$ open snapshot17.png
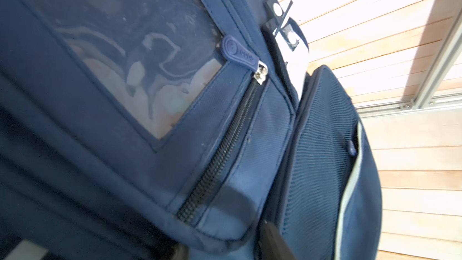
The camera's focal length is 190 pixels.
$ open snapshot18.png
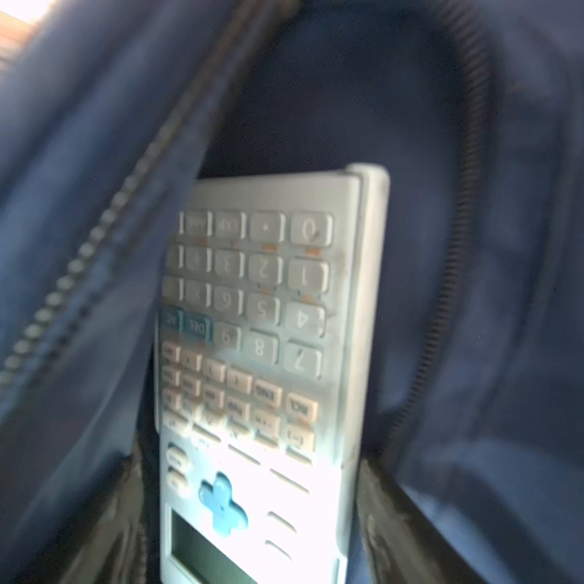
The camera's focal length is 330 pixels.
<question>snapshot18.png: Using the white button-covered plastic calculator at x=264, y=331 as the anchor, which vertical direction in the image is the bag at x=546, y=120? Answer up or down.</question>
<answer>up</answer>
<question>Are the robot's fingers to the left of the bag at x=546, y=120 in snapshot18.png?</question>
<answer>yes</answer>
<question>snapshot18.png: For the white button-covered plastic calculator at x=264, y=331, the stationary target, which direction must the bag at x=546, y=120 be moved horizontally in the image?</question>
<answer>left</answer>
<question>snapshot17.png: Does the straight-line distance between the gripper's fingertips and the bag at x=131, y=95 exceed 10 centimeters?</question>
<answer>no</answer>
